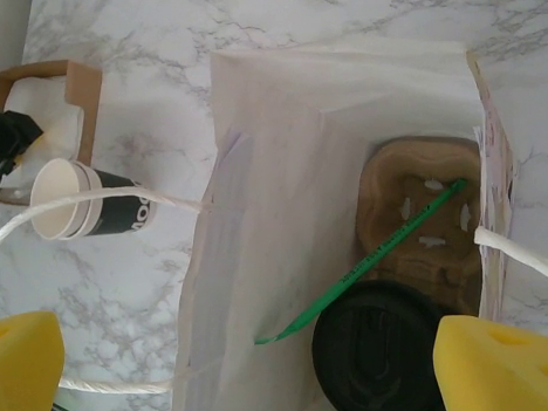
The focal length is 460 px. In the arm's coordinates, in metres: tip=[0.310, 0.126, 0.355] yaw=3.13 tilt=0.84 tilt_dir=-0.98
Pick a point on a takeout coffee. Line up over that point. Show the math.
Takeout coffee: at (382, 354)
Spot straight below the gripper: (469, 286)
Error right in the image ≈ -0.037 m
Error up in the image ≈ -0.036 m
Image right, in the arm's axes = (cos(yaw), sin(yaw)) = (cos(3.13), sin(3.13)) = (-1.000, 0.012)
Image up, in the arm's axes = (-sin(yaw), cos(yaw)) = (-0.012, -1.000)
Move = error right * image right + error up * image up = -0.037 * (-1.000, 0.012) + (-0.036) * (-0.012, -1.000) = (0.037, 0.036) m
Goal = tip + move = (0.310, 0.126) + (0.037, 0.036) = (0.347, 0.162) m
Length of the move = sqrt(0.037^2 + 0.036^2) = 0.052 m
Lined up to begin with (within 0.02 m)? 0.052 >= 0.02, so no
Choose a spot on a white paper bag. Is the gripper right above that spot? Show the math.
White paper bag: at (275, 166)
Spot straight below the gripper: (469, 286)
Error right in the image ≈ -0.078 m
Error up in the image ≈ 0.072 m
Image right, in the arm's axes = (cos(yaw), sin(yaw)) = (cos(3.13), sin(3.13)) = (-1.000, 0.012)
Image up, in the arm's axes = (-sin(yaw), cos(yaw)) = (-0.012, -1.000)
Move = error right * image right + error up * image up = -0.078 * (-1.000, 0.012) + 0.072 * (-0.012, -1.000) = (0.077, -0.073) m
Goal = tip + move = (0.310, 0.126) + (0.077, -0.073) = (0.387, 0.053) m
Length of the move = sqrt(0.077^2 + (-0.073)^2) = 0.106 m
Lined up (within 0.02 m)? 0.106 >= 0.02, so no
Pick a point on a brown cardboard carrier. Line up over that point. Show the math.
Brown cardboard carrier: at (398, 178)
Spot straight below the gripper: (469, 286)
Error right in the image ≈ -0.049 m
Error up in the image ≈ 0.089 m
Image right, in the arm's axes = (cos(yaw), sin(yaw)) = (cos(3.13), sin(3.13)) = (-1.000, 0.012)
Image up, in the arm's axes = (-sin(yaw), cos(yaw)) = (-0.012, -1.000)
Move = error right * image right + error up * image up = -0.049 * (-1.000, 0.012) + 0.089 * (-0.012, -1.000) = (0.048, -0.090) m
Goal = tip + move = (0.310, 0.126) + (0.048, -0.090) = (0.358, 0.036) m
Length of the move = sqrt(0.048^2 + (-0.090)^2) = 0.102 m
Lined up to begin with (within 0.02 m)? 0.102 >= 0.02, so no
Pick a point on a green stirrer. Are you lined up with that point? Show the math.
Green stirrer: at (364, 264)
Spot straight below the gripper: (469, 286)
Error right in the image ≈ -0.053 m
Error up in the image ≈ 0.016 m
Image right, in the arm's axes = (cos(yaw), sin(yaw)) = (cos(3.13), sin(3.13)) = (-1.000, 0.012)
Image up, in the arm's axes = (-sin(yaw), cos(yaw)) = (-0.012, -1.000)
Move = error right * image right + error up * image up = -0.053 * (-1.000, 0.012) + 0.016 * (-0.012, -1.000) = (0.053, -0.017) m
Goal = tip + move = (0.310, 0.126) + (0.053, -0.017) = (0.363, 0.109) m
Length of the move = sqrt(0.053^2 + (-0.017)^2) = 0.056 m
Lined up (within 0.02 m)? 0.056 >= 0.02, so no
